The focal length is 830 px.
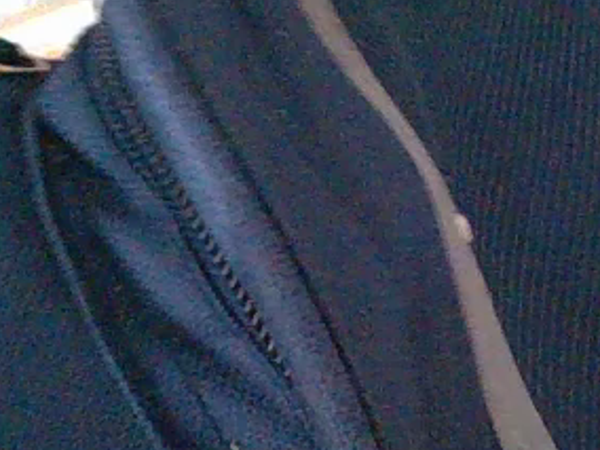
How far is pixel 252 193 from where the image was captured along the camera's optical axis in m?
0.09

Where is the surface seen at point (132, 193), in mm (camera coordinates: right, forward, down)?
(-24, 125, -4)

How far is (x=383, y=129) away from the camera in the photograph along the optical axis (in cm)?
14.5

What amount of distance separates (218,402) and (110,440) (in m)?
0.02

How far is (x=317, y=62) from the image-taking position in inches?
5.67

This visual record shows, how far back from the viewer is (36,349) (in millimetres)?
121

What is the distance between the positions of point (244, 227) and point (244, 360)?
2.7 centimetres

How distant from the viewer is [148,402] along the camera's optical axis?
0.373 feet

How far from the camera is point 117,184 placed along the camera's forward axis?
0.13m

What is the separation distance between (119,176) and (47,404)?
0.113ft

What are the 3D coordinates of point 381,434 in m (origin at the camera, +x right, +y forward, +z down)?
(0.008, 0.080, 0.020)

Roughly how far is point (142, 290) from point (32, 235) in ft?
0.08

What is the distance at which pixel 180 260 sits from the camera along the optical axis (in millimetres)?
118

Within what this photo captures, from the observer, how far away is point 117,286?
0.12 meters

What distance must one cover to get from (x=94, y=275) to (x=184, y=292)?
0.054 feet

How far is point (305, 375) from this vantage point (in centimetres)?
8.2

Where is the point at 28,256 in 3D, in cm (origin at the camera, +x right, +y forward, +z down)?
(-4.1, 13.0, 0.5)
